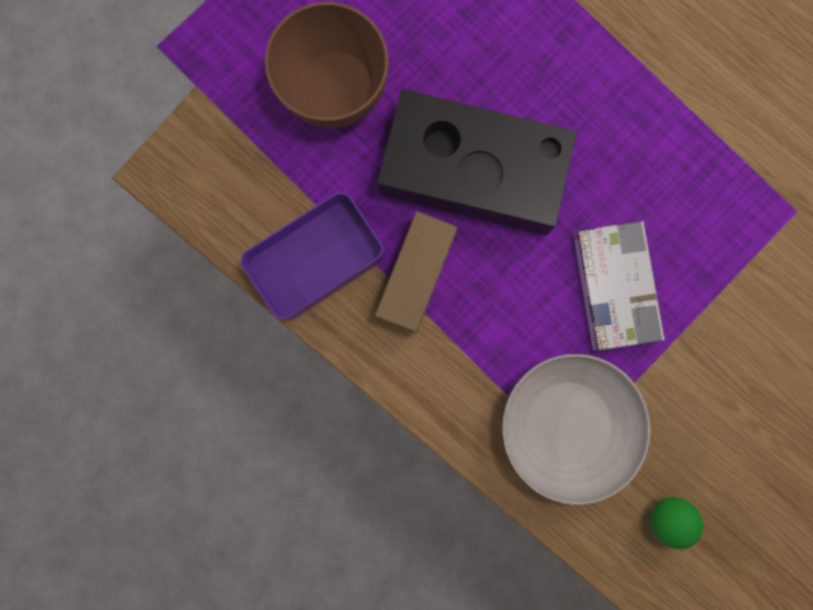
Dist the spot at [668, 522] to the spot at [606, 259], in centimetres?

23.0 centimetres.

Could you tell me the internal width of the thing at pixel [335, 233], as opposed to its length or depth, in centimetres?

6.7 centimetres.

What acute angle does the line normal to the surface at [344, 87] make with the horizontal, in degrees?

90 deg.

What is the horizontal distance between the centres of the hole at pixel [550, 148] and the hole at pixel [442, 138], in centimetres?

9.5 centimetres.

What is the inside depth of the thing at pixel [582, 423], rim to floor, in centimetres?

2.8 centimetres.

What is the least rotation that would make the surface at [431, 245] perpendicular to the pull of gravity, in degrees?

0 deg.

